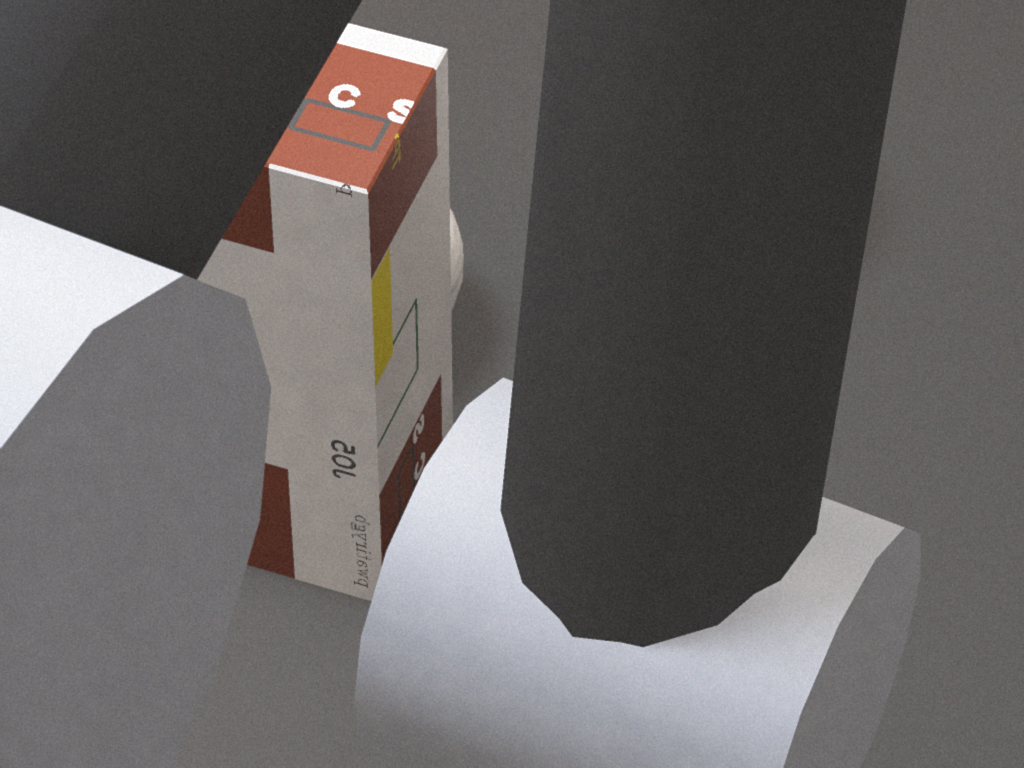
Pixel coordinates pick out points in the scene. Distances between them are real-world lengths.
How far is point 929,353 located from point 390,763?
22.7cm

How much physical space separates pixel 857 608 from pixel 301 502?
0.829ft

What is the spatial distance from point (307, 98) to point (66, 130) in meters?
0.544

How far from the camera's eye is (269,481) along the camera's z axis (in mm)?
1105

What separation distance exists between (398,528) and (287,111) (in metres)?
0.396

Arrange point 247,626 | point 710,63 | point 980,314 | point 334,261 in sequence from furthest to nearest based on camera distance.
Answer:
point 980,314 → point 247,626 → point 334,261 → point 710,63

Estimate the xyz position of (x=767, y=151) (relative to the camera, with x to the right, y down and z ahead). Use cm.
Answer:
(5.3, -4.8, 80.1)

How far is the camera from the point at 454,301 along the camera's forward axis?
1171 millimetres

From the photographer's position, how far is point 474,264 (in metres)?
1.220

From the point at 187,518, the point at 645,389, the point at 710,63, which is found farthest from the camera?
the point at 645,389

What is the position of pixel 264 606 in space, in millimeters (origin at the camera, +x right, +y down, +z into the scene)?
(-73, 65, 1129)

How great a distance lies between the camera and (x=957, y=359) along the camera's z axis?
119.4 cm

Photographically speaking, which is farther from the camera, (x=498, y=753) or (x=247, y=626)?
(x=247, y=626)

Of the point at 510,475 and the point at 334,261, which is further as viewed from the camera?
the point at 334,261

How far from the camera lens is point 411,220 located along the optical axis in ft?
3.434

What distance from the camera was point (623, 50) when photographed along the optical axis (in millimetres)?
793

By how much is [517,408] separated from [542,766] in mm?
89

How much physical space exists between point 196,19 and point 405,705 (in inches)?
17.50

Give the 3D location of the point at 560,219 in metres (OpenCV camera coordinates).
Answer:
(0.010, -0.036, 0.832)

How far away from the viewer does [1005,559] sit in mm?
1141

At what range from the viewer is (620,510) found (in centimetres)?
86.8

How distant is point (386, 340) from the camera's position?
1.055 metres

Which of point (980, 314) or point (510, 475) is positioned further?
point (980, 314)
